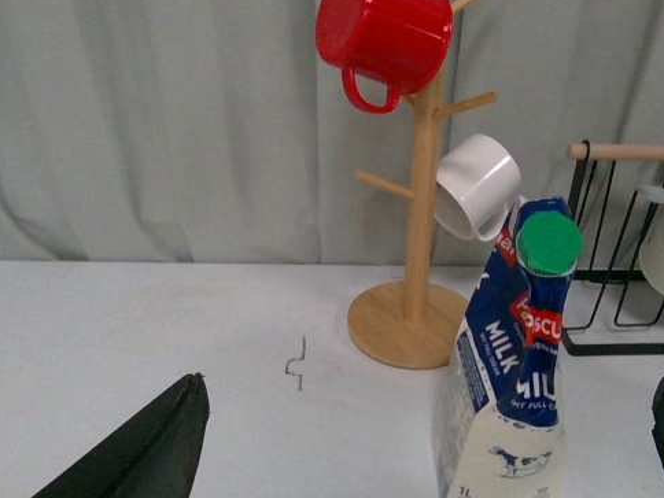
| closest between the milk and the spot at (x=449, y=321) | the milk |
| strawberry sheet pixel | can't see any strawberry sheet |
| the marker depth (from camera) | can't see any marker |
